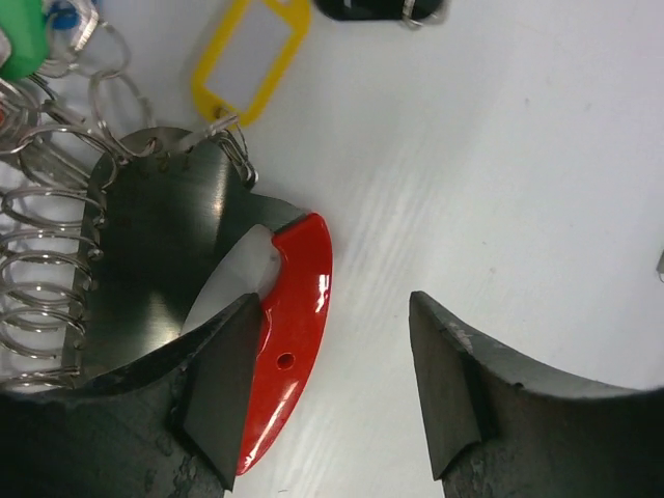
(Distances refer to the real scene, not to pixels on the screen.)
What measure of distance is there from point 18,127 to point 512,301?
221 mm

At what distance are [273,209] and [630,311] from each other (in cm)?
28.5

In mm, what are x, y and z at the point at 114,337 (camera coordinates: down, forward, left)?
(29, 129, 72)

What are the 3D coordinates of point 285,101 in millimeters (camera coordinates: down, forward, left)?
(-47, 129, 17)

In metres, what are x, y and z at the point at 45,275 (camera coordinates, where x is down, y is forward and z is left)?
(0.008, 0.115, 0.084)

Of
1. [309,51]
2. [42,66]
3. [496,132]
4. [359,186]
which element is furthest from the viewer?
[496,132]

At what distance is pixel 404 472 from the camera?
9.23 inches

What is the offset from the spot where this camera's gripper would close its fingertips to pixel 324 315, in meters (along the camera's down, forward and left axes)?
(0.007, 0.007, 0.003)

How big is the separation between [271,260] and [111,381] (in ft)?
0.25

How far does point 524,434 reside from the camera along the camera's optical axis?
0.186 feet

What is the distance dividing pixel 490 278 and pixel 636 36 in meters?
0.13

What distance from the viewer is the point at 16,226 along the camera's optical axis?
0.10 m

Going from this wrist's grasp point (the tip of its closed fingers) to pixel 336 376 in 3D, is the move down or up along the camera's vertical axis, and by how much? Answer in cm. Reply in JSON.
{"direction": "down", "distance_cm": 3.8}

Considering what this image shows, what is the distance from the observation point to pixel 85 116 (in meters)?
0.11

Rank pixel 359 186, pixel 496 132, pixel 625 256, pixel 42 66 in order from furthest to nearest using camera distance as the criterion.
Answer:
1. pixel 625 256
2. pixel 496 132
3. pixel 359 186
4. pixel 42 66

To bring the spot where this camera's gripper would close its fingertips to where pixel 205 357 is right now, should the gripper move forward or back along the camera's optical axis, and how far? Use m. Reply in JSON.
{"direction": "back", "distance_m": 0.061}

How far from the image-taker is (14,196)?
103 millimetres

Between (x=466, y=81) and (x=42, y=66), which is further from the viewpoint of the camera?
(x=466, y=81)

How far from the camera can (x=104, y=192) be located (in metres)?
0.11

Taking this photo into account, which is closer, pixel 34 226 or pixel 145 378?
pixel 145 378

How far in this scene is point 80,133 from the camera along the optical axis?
0.10 meters

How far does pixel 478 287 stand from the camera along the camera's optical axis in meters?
0.20

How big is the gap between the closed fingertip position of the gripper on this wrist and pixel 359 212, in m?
0.04

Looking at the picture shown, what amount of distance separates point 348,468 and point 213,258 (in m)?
0.14

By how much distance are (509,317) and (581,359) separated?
4.08 inches

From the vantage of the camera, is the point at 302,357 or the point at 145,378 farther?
the point at 302,357

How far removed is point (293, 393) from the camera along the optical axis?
16.1 cm
